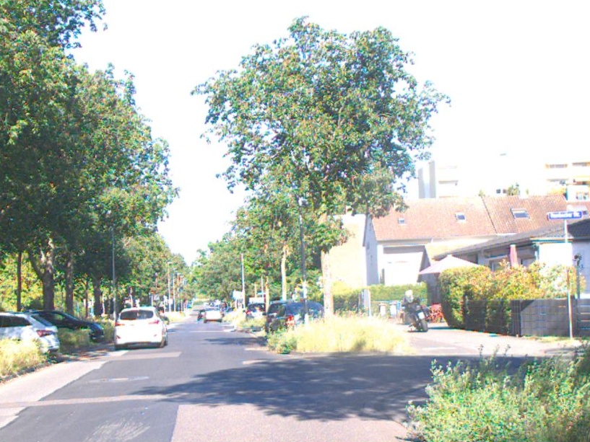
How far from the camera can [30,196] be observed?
3957 centimetres

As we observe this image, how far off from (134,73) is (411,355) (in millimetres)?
17943

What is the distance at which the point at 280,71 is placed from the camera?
110 feet

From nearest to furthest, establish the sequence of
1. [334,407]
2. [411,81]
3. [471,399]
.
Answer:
[471,399]
[334,407]
[411,81]

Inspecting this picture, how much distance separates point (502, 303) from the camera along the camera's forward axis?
37.5m

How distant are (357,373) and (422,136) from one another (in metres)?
12.7

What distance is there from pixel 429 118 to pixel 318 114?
15.0ft

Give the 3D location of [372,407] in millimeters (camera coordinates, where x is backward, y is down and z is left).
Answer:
(-16805, 2569, -1115)

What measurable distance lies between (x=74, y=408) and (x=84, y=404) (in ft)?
2.39

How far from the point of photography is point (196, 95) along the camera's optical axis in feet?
117

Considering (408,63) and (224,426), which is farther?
(408,63)

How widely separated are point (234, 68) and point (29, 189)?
944 cm

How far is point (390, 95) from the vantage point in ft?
114

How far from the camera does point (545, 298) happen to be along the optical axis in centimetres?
3421

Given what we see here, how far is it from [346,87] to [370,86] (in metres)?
1.38

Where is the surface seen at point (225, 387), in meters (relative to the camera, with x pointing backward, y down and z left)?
(-20.20, 2.77, 1.21)

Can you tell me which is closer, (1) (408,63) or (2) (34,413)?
(2) (34,413)

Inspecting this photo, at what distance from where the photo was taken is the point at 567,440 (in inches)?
367

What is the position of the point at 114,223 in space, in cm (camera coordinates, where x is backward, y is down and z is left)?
(-6502, 14, 1014)

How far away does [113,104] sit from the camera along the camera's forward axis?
40166mm

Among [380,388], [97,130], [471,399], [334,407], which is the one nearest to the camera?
[471,399]

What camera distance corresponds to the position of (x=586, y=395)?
1002 cm

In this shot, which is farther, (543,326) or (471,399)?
(543,326)
